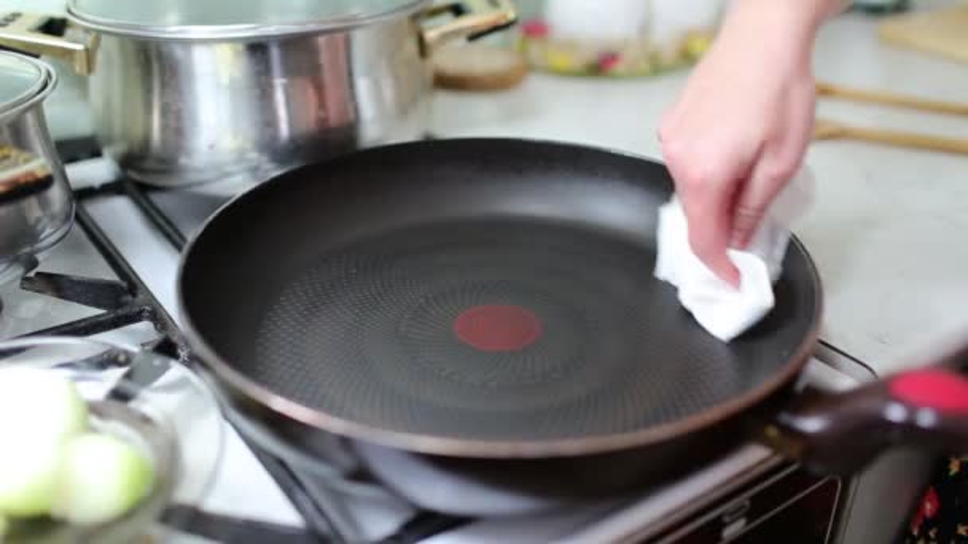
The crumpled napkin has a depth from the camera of 687 millimetres.
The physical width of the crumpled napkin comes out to 75 millimetres.
